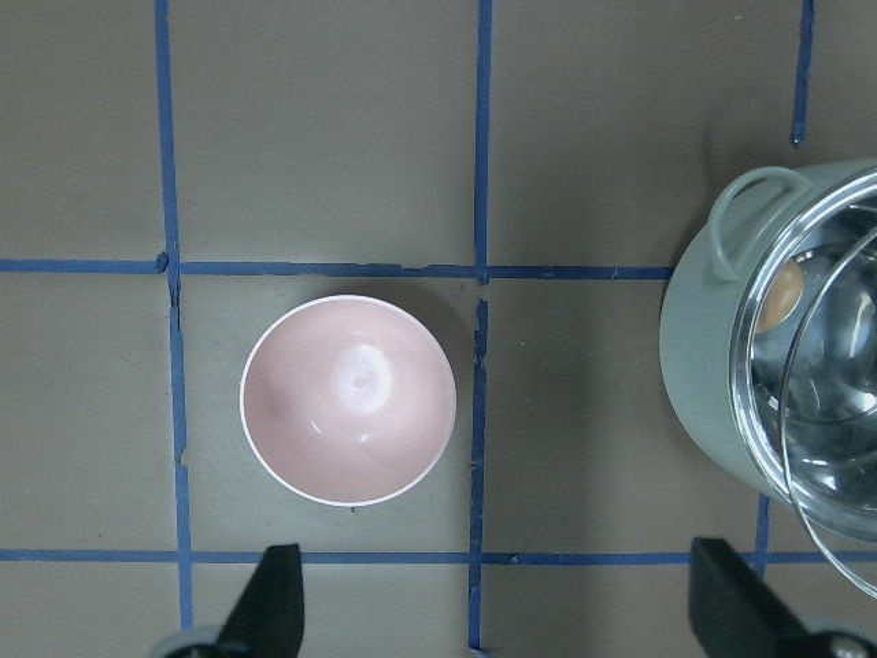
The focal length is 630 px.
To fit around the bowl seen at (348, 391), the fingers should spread 15.0 cm.
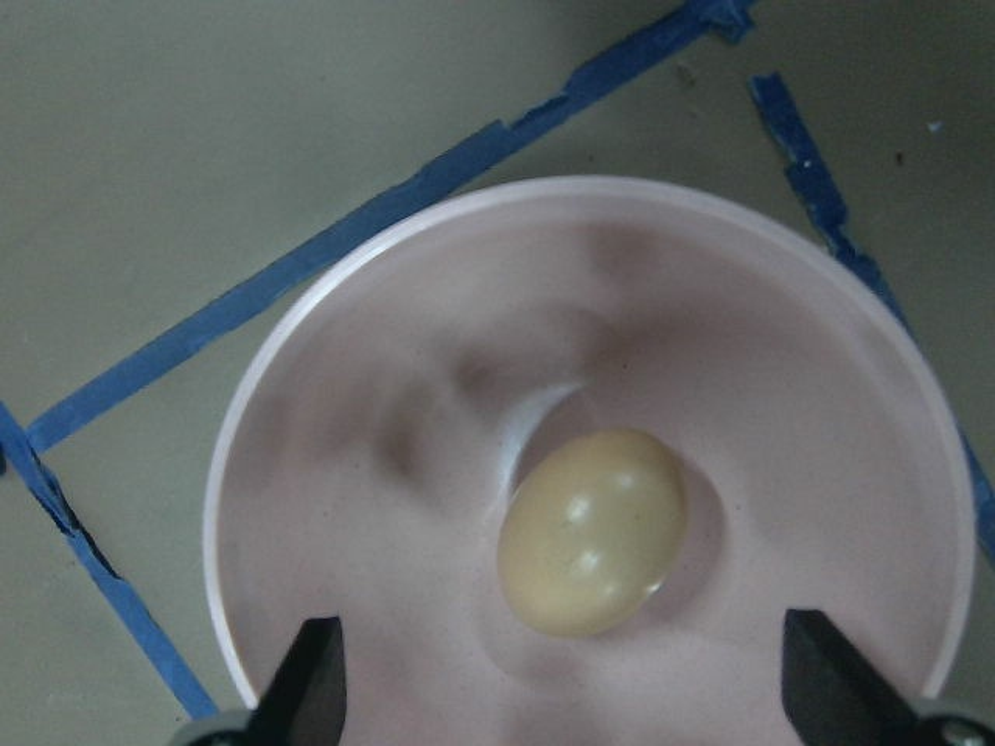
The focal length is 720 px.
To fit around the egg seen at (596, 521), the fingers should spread 4.5 cm.
